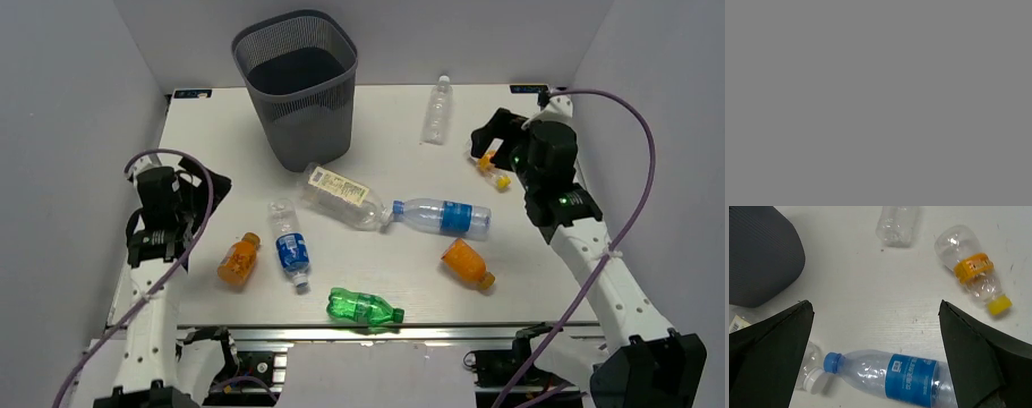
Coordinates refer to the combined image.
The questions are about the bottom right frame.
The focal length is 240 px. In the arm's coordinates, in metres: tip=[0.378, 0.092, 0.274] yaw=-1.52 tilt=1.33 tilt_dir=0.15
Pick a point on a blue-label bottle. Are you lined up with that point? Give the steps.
Blue-label bottle: at (905, 377)
Going straight down, the gripper lands at: (939, 355)
Error right in the image ≈ -0.040 m
Error up in the image ≈ -0.034 m
Image right, in the arm's axes = (cos(yaw), sin(yaw)) = (cos(-1.52), sin(-1.52)) = (0.051, -0.999)
Image up, in the arm's axes = (-sin(yaw), cos(yaw)) = (0.999, 0.051)
Move = error right × image right + error up × image up = -0.040 × (0.051, -0.999) + (-0.034) × (0.999, 0.051) = (-0.036, 0.038) m
New position = tip + move = (0.378, 0.092) + (-0.036, 0.038) = (0.342, 0.130) m
Length of the move = √((-0.036)² + 0.038²) = 0.052 m
Lined up (within 0.02 m)? 0.052 ≥ 0.02, so no
